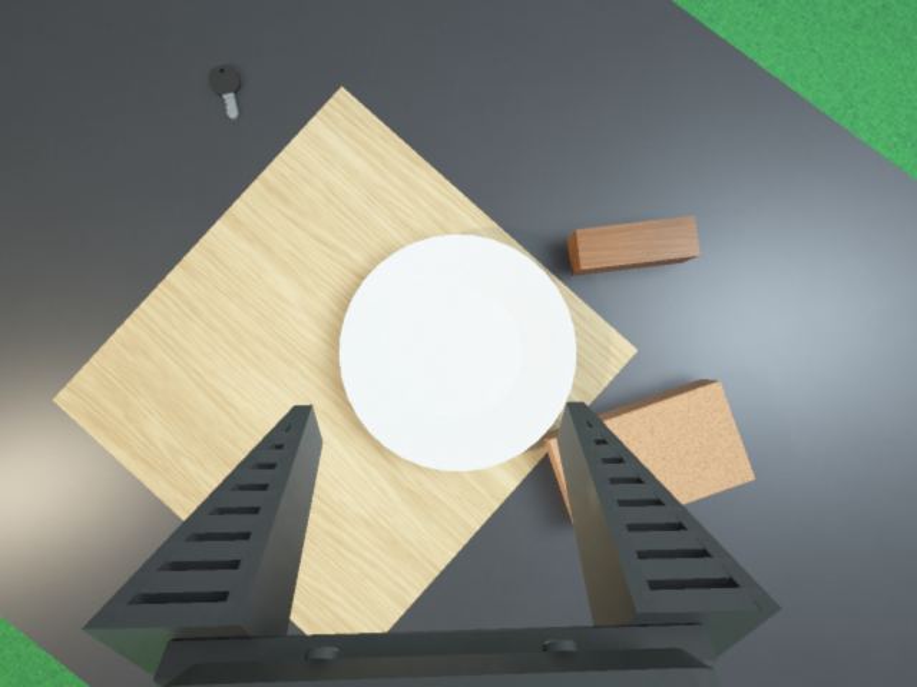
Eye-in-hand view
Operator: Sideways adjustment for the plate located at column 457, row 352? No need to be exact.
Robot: Just about 1 centimetre to the right.
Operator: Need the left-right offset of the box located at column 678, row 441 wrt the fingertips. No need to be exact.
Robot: 17 centimetres to the right, roughly.
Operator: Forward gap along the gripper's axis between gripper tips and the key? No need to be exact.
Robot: That'd be 33 centimetres.
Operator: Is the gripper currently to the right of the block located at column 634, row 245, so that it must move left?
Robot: no
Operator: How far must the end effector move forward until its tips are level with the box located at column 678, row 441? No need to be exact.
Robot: About 12 centimetres, forward only.
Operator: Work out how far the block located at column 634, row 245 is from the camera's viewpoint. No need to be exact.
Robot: It's roughly 33 centimetres from the lens.
